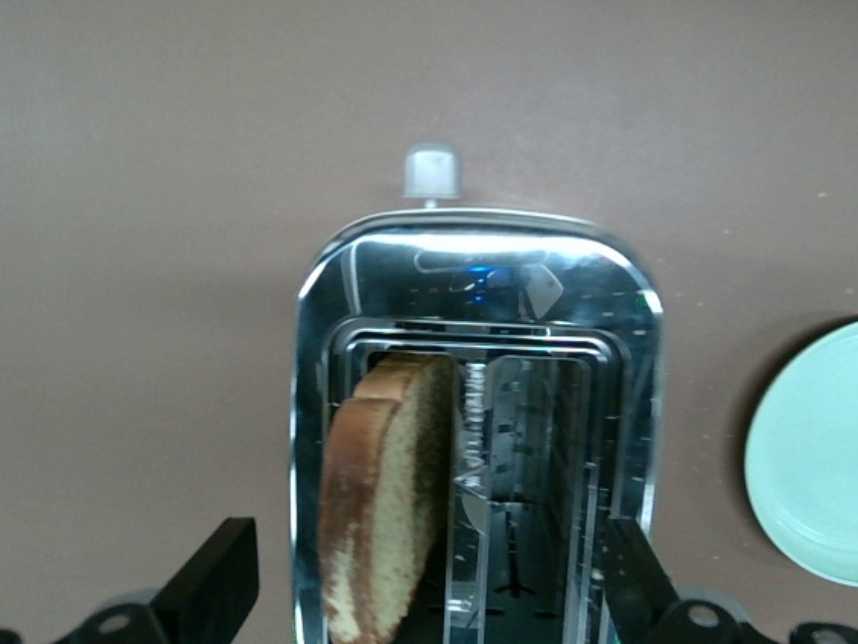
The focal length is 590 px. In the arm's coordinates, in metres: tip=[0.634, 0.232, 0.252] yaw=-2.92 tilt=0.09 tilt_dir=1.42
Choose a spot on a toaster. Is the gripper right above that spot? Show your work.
Toaster: at (479, 439)
Spot straight below the gripper: (450, 430)
Error right in the picture ≈ 0.012 m
Error up in the picture ≈ -0.005 m
Picture right, in the arm's axes = (cos(yaw), sin(yaw)) = (cos(-2.92), sin(-2.92)) = (-0.976, -0.220)
Picture up, in the arm's axes = (-sin(yaw), cos(yaw)) = (0.220, -0.976)
Move = error right × picture right + error up × picture up = 0.012 × (-0.976, -0.220) + (-0.005) × (0.220, -0.976) = (-0.013, 0.002) m
New position = tip + move = (0.634, 0.232) + (-0.013, 0.002) = (0.621, 0.234) m
Length of the move = √((-0.013)² + 0.002²) = 0.013 m
Lined up (within 0.02 m)? 0.013 < 0.02, so yes
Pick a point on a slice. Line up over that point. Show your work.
Slice: at (387, 500)
Spot straight below the gripper: (450, 430)
Error right in the picture ≈ -0.021 m
Error up in the picture ≈ -0.014 m
Picture right, in the arm's axes = (cos(yaw), sin(yaw)) = (cos(-2.92), sin(-2.92)) = (-0.976, -0.220)
Picture up, in the arm's axes = (-sin(yaw), cos(yaw)) = (0.220, -0.976)
Move = error right × picture right + error up × picture up = -0.021 × (-0.976, -0.220) + (-0.014) × (0.220, -0.976) = (0.017, 0.018) m
New position = tip + move = (0.634, 0.232) + (0.017, 0.018) = (0.651, 0.250) m
Length of the move = √(0.017² + 0.018²) = 0.025 m
Lined up before moving (within 0.02 m)? 0.025 ≥ 0.02, so no
